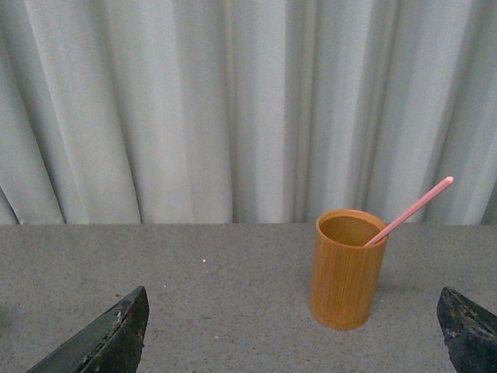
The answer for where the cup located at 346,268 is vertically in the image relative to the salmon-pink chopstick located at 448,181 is down.
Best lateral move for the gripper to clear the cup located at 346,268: left.
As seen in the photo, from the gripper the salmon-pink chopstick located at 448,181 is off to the right.
